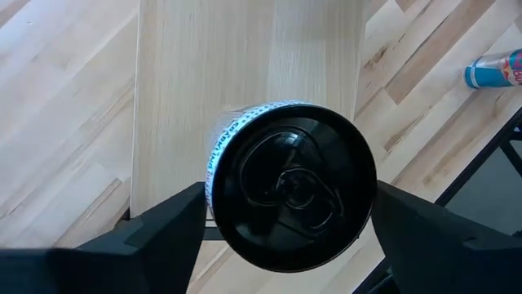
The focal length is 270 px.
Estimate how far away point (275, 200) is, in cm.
9.8
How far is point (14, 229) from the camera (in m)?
0.33
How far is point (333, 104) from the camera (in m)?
0.25
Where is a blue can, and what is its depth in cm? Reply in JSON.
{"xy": [493, 69], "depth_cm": 39.9}
